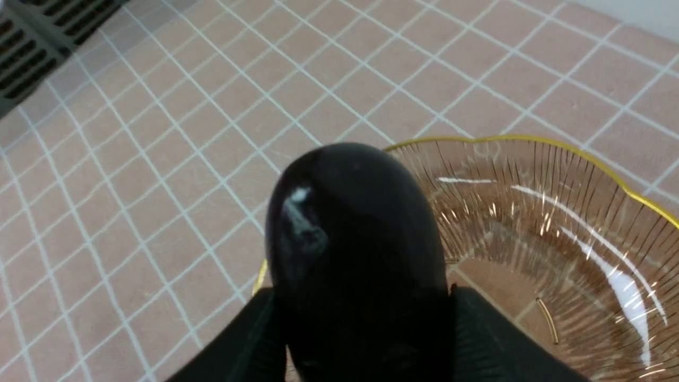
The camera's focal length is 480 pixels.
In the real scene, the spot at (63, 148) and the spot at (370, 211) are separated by 56.7 centimetres, point to point.
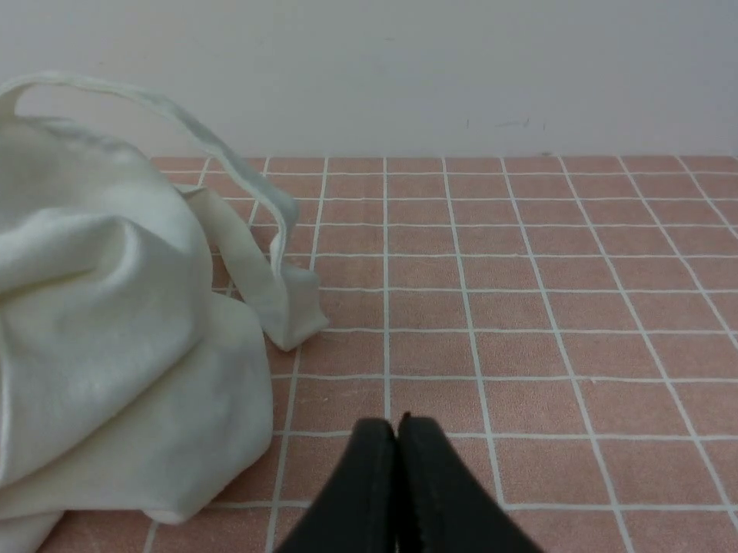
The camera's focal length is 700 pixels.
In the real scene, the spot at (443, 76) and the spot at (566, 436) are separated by 32.1 centimetres, point to point.
